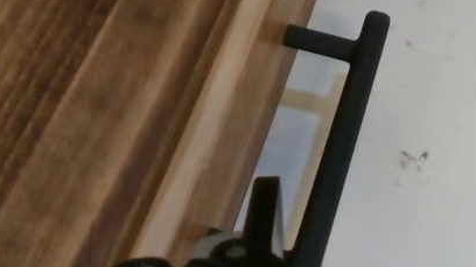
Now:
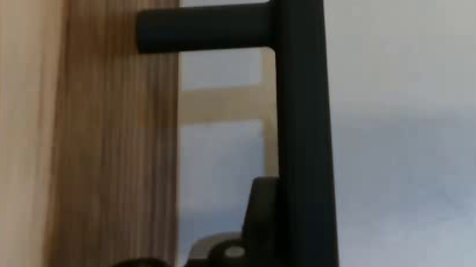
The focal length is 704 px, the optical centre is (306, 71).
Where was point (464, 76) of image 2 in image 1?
out of view
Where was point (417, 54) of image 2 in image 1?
out of view
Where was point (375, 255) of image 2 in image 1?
out of view
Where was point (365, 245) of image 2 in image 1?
out of view
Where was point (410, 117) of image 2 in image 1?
out of view
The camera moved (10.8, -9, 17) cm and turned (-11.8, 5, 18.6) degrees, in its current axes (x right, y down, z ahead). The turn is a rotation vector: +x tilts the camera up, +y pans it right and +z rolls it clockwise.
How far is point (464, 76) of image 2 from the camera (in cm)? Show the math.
Same point in image 1: out of view, so can't triangulate
Estimated depth ≈ 26.2 cm
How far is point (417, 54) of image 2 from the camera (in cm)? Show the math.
Same point in image 1: out of view, so can't triangulate
Estimated depth ≈ 26.7 cm
